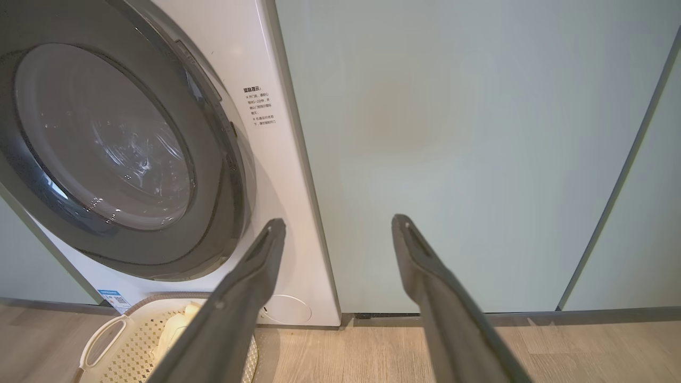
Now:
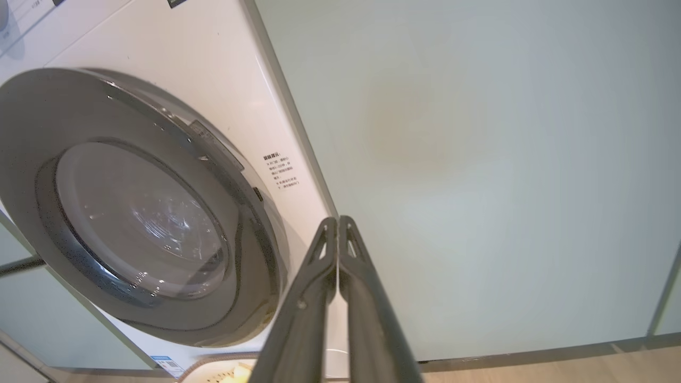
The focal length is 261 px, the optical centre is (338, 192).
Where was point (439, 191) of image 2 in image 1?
[403, 150]
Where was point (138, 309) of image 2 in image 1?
[90, 235]
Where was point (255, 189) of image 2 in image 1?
[231, 124]
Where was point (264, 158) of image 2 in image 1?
[244, 91]
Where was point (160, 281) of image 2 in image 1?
[117, 209]
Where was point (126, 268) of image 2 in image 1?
[81, 190]
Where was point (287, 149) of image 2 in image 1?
[268, 85]
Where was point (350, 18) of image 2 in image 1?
out of view
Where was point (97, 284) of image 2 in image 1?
[47, 204]
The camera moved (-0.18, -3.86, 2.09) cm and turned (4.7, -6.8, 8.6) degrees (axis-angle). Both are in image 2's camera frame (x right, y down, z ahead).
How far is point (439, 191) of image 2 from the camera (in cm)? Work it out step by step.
Same point in image 1: (403, 150)
Lens distortion: small
Without the rotation = (403, 150) rotated by (-4.7, 6.8, -8.6) degrees = (430, 159)
Disparity in y = 159 - 191 = -32 px
Pixels from centre = 159 - 192 = -33 px
Depth = (focal length * move down - pixels from centre * move ahead) / disparity = (261 * (-3.86) - (-33) * 2.09) / (-32) = (-1007.46 - (-68.97)) / (-32) = -938.49 / (-32) = 29.3 cm
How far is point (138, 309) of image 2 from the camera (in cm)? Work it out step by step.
Same point in image 1: (90, 235)
Lens distortion: too large to triangulate
Depth ~ 46.1 cm
